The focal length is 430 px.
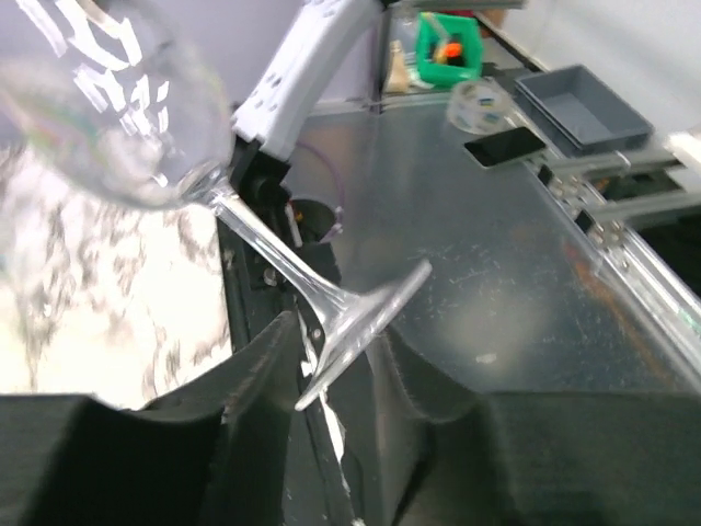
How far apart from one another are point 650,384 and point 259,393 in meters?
0.563

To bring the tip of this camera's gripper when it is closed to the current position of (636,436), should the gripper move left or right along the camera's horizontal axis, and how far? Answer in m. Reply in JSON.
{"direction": "right", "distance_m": 0.028}

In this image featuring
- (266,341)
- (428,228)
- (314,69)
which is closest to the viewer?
(266,341)

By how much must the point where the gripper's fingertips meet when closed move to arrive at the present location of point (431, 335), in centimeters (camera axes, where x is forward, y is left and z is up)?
(36.1, -9.8, -6.1)

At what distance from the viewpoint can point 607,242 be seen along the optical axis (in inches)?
25.01

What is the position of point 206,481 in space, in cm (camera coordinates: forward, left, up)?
(5.7, 2.0, -2.9)

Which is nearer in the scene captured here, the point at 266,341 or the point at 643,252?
the point at 266,341

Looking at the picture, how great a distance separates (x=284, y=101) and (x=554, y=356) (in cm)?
42.3

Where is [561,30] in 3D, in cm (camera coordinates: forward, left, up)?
(256.3, -125.1, 143.8)

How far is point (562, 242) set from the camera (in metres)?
0.632

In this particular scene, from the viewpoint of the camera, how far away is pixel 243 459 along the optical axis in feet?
0.244

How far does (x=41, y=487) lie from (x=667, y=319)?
686mm

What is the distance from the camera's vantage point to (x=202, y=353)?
0.471m

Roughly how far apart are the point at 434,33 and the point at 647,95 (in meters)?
1.829

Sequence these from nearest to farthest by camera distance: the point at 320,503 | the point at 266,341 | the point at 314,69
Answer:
the point at 266,341 < the point at 320,503 < the point at 314,69

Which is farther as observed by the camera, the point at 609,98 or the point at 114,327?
the point at 609,98

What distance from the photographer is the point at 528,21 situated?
2.809m

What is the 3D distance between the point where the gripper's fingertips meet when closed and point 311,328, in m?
0.357

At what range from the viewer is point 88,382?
1.438 ft

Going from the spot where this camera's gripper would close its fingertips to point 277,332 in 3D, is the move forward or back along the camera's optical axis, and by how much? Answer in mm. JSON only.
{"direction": "back", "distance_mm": 27}

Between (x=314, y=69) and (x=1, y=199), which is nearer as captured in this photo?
(x=314, y=69)

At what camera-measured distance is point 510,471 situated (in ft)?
0.099

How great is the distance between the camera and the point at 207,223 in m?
0.594

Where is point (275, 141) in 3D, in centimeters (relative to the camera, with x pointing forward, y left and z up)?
(46.4, 8.5, 13.7)

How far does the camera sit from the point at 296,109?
18.16 inches

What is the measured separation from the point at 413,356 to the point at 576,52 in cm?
299.6

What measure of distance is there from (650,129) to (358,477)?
2.433 m
